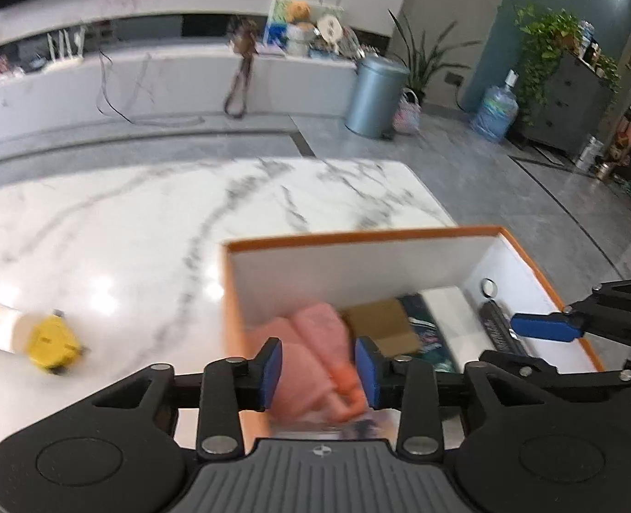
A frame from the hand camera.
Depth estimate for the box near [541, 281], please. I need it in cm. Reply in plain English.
Close to 29.4 centimeters.
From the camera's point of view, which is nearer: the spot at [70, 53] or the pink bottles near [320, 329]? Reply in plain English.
The pink bottles near [320, 329] is nearer.
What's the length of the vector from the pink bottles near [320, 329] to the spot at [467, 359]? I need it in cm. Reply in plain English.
About 15.5 centimeters.
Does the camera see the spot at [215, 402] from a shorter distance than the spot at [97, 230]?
Yep
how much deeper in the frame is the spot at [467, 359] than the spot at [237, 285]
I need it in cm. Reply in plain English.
Just about 4.8 centimeters.
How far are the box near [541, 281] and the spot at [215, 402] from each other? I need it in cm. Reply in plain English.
Roughly 33.4 centimeters.
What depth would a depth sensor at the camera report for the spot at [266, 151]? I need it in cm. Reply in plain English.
137.9 centimeters, roughly.
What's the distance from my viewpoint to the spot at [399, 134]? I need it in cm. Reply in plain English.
I'd say 181.0 centimeters.
